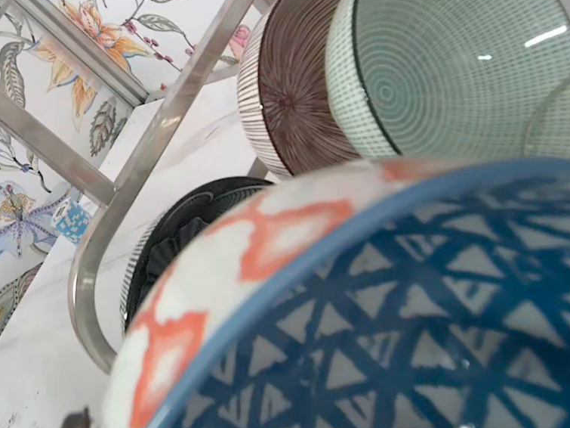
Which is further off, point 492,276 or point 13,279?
Point 13,279 is the more distant one.
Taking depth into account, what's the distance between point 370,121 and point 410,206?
About 14 cm, straight-line.
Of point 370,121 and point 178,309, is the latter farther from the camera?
no
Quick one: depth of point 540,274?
13 cm or so.
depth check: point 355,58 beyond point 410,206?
yes
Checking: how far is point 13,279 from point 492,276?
75 cm or so.
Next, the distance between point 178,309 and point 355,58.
Close to 15 cm.
